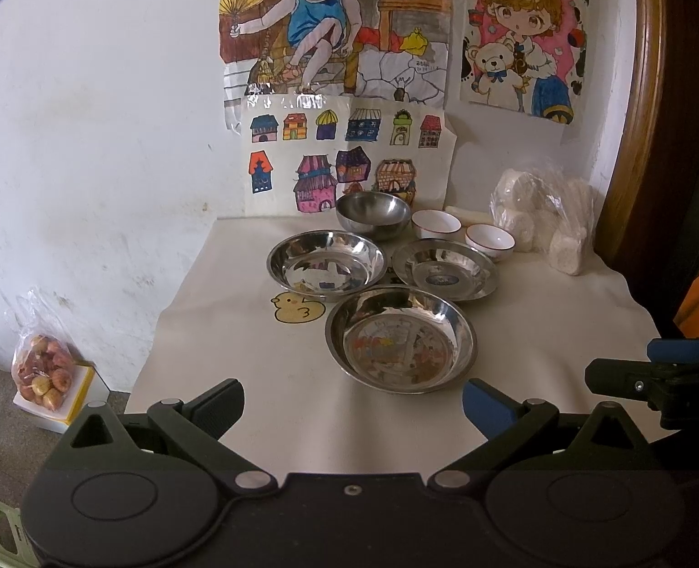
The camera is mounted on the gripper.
| camera-to-duck sticker distance | 17 inches |
| far object the spot at (112, 295) vs the spot at (344, 269) | the spot at (112, 295) |
| steel bowl (x, y) | (373, 214) |
| Euclidean the spot at (429, 109)–the spot at (474, 558) | 24 inches |
| cream-covered table (x, y) | (240, 350) |
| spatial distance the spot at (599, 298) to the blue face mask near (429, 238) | not in the image |
| wall in frame | yes |
